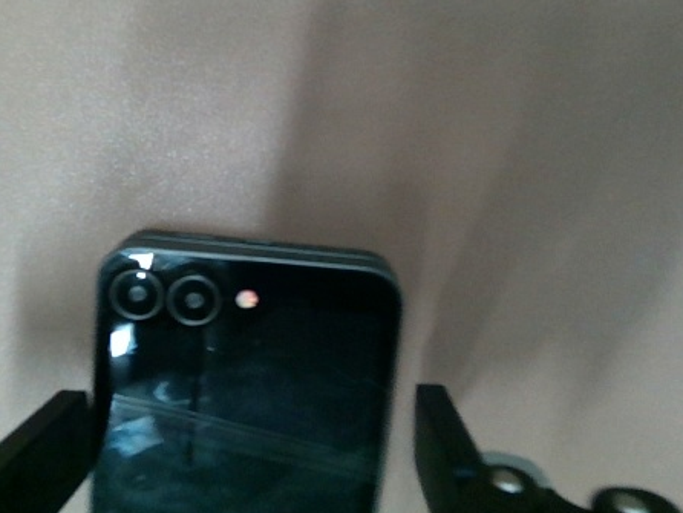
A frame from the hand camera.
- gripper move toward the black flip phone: left 0.0 in, up 0.9 in and back 0.8 in
